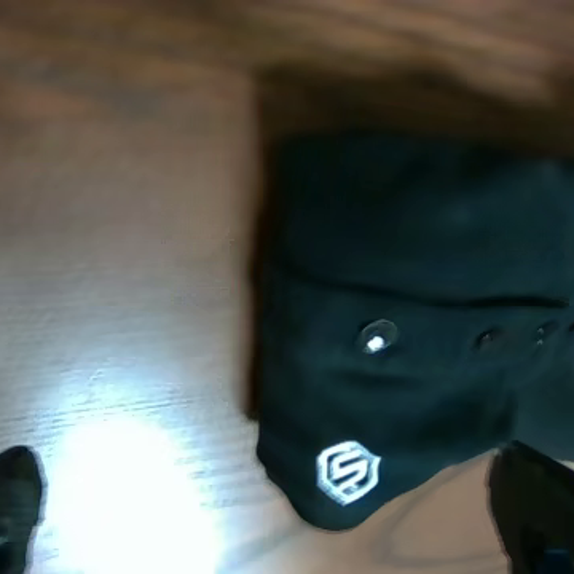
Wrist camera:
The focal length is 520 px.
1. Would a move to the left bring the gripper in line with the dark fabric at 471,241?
No.
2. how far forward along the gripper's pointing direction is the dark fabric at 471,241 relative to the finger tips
About 11.1 cm.
